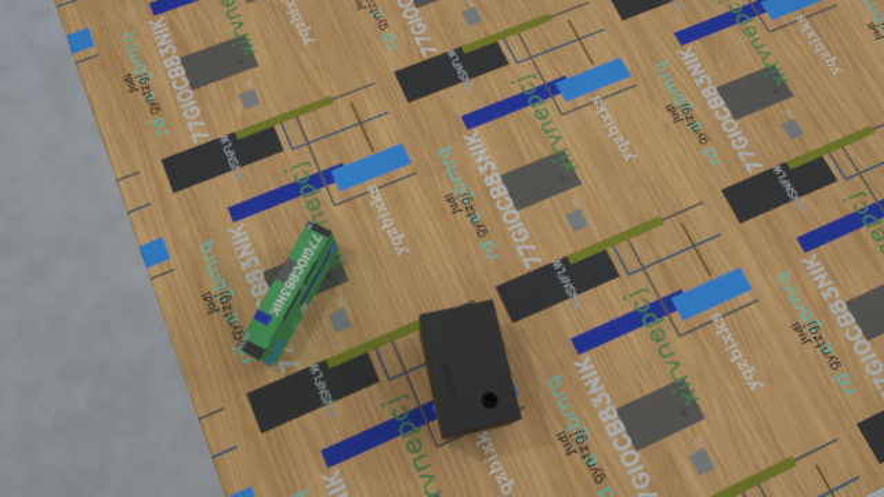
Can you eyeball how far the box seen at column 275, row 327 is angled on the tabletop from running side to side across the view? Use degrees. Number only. 64
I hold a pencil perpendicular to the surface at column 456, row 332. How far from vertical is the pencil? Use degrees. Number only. 0
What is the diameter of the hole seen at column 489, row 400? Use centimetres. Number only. 1.1
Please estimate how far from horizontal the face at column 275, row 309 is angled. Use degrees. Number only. 1
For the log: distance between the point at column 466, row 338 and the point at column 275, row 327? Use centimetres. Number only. 14.0
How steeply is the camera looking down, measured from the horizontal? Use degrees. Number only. 73
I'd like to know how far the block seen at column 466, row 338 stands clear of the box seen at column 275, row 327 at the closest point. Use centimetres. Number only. 9.0
